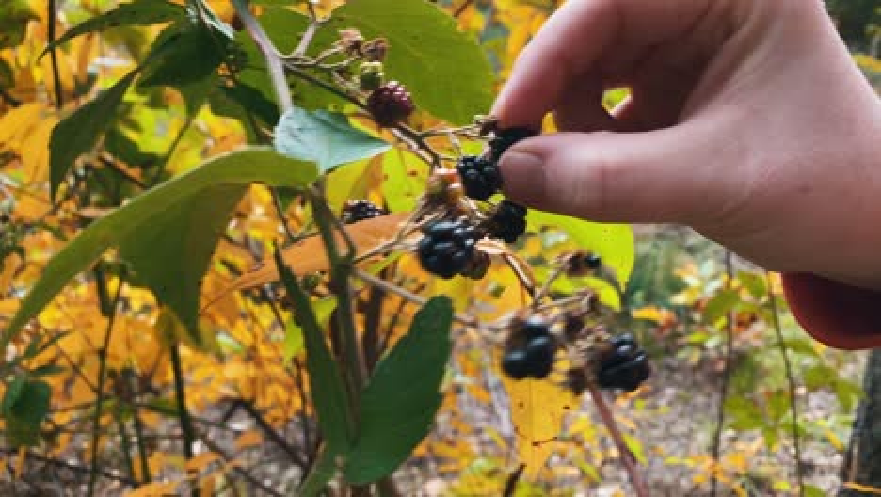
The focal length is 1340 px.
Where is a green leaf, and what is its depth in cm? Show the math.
Pixel: (320, 369)
Opposite edges: (279, 251), (345, 452)
Apparent size = √((345 − 279)² + (452 − 251)²) = 212 px
True size ≈ 5.4 cm
Distance = focal length × true size ÷ apparent size = 1340 × 5.4 ÷ 212 = 34.1 cm
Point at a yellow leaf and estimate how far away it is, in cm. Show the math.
Pixel: (315, 251)
Opposite edges: (209, 302), (409, 215)
Apparent size = √((409 − 209)² + (302 − 215)²) = 218 px
True size ≈ 6.7 cm
Distance = focal length × true size ÷ apparent size = 1340 × 6.7 ÷ 218 = 41.2 cm
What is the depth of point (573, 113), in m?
0.533
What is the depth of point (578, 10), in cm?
47.9
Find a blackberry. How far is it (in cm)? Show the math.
Pixel: (448, 247)
Opposite edges: (422, 264), (477, 232)
Apparent size = √((477 − 422)² + (264 − 232)²) = 64 px
True size ≈ 1.7 cm
Distance = focal length × true size ÷ apparent size = 1340 × 1.7 ÷ 64 = 35.6 cm
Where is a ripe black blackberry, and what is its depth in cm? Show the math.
Pixel: (531, 351)
Opposite edges: (518, 379), (543, 320)
Apparent size = √((543 − 518)² + (379 − 320)²) = 64 px
True size ≈ 1.6 cm
Distance = focal length × true size ÷ apparent size = 1340 × 1.6 ÷ 64 = 33.5 cm
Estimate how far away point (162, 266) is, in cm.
41.0
